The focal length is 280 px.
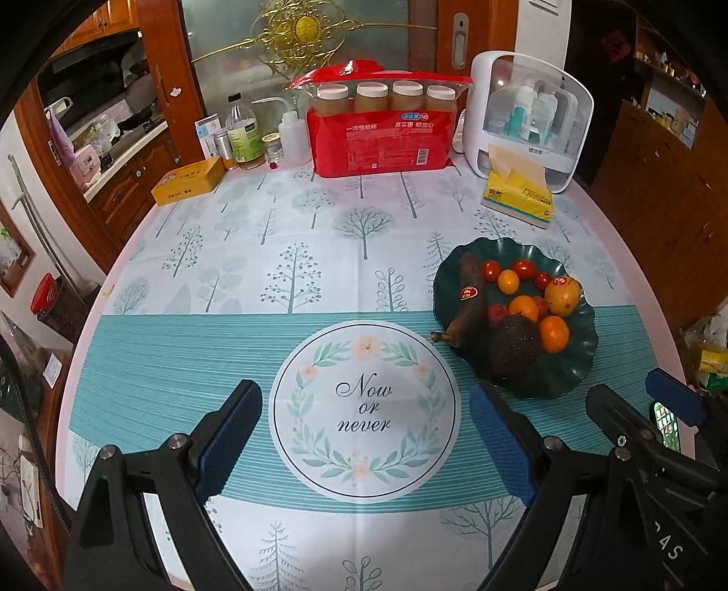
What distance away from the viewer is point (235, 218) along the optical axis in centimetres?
46.1

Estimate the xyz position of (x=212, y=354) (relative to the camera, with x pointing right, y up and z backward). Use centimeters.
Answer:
(-18.7, -5.7, -31.1)

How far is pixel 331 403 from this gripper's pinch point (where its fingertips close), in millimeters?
163

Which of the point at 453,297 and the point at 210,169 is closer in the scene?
the point at 453,297

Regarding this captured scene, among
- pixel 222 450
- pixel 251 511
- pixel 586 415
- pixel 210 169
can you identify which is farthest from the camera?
pixel 210 169

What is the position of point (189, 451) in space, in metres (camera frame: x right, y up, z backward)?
(-0.052, -0.043, -0.065)

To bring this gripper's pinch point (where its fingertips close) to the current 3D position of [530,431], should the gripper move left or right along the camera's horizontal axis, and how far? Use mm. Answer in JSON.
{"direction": "right", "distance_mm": 53}

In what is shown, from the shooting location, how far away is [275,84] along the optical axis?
49.9cm

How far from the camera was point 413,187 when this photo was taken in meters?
0.487

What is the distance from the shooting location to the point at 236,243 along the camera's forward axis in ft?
1.379

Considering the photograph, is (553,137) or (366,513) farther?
(553,137)

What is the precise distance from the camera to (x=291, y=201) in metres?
0.478

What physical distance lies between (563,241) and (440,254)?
26.1 cm

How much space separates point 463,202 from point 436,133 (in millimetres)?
146

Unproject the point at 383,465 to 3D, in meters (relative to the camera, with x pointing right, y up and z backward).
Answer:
(0.020, -0.152, -0.239)

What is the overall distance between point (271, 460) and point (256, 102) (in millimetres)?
619

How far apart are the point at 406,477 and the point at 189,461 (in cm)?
22.6

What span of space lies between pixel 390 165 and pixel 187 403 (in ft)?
1.740

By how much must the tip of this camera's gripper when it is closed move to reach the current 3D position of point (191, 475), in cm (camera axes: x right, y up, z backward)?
(-4.8, -1.2, 7.3)

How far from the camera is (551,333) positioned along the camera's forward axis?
27.0 centimetres

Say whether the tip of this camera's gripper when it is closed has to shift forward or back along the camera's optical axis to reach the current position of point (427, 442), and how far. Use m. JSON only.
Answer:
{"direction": "forward", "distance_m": 0.120}

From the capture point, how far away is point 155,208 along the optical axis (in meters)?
0.529

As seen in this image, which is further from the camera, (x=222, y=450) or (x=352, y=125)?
(x=352, y=125)

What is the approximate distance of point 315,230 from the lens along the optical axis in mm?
425

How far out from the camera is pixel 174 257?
0.415 metres

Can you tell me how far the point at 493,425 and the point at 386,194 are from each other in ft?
1.519

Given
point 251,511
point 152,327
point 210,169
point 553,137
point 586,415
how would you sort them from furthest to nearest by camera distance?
point 210,169, point 553,137, point 152,327, point 586,415, point 251,511
